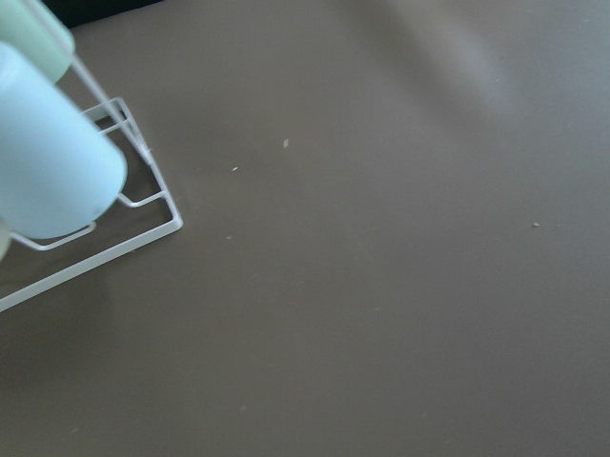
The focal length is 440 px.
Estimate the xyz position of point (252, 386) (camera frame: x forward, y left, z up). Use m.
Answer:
(0.290, 0.035, -0.102)

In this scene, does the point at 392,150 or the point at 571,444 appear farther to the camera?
the point at 392,150

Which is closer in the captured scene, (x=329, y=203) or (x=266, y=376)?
(x=266, y=376)

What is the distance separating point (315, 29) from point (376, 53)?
0.06 m

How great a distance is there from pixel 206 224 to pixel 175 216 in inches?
0.90

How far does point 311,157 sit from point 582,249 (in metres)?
0.21

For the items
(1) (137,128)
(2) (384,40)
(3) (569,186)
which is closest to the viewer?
(3) (569,186)

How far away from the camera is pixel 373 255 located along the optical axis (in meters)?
0.32

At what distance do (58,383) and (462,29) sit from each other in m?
0.43

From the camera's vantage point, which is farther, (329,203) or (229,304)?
(329,203)

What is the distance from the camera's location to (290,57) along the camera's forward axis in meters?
0.40

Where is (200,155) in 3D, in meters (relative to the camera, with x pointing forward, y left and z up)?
(0.360, 0.085, 0.061)

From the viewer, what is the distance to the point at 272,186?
34.7cm

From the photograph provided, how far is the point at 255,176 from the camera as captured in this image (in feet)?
1.15

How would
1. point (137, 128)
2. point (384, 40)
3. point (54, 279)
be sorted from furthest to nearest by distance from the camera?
point (384, 40) > point (137, 128) > point (54, 279)

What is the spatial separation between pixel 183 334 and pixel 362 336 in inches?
4.83

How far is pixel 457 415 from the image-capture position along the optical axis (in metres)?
0.28

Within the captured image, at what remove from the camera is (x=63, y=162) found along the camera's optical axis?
220 mm

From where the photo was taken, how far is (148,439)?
280 millimetres

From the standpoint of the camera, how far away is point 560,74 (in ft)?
1.24

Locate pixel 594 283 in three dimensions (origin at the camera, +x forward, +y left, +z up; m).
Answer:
(0.307, -0.201, -0.036)

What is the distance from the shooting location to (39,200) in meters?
0.22

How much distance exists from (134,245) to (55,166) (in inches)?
4.57
